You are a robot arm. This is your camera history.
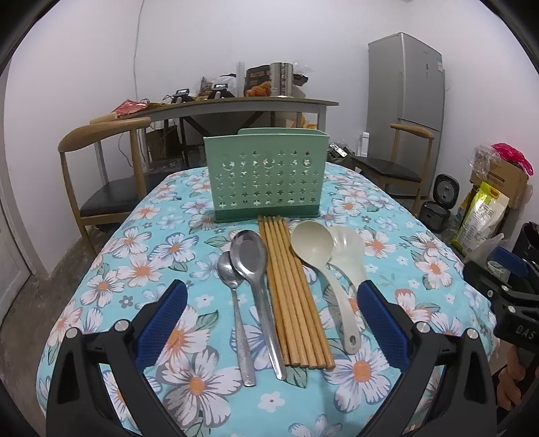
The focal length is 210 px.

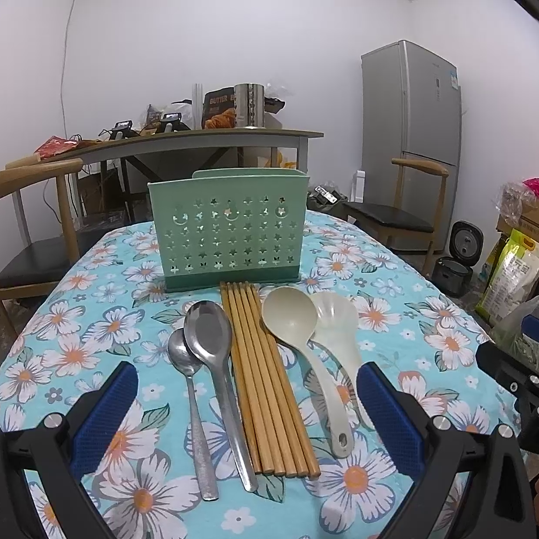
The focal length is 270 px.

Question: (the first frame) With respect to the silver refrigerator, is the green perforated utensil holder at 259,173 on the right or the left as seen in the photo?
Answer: left

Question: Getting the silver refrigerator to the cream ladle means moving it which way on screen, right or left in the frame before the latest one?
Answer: left

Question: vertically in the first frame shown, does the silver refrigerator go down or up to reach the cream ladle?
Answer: down

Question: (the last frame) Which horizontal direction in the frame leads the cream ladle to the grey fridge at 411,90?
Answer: right

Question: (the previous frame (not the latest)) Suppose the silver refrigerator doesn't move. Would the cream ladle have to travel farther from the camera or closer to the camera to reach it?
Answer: farther

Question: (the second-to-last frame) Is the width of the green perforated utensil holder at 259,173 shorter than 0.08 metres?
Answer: no

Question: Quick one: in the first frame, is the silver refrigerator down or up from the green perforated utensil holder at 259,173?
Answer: up

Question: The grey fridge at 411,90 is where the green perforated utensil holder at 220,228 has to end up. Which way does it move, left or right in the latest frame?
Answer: right

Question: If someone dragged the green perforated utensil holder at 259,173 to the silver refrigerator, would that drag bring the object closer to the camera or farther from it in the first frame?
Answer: farther

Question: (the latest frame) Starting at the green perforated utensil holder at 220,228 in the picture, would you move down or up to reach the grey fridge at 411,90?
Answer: up

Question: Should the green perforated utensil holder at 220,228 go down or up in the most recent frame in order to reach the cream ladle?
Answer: down

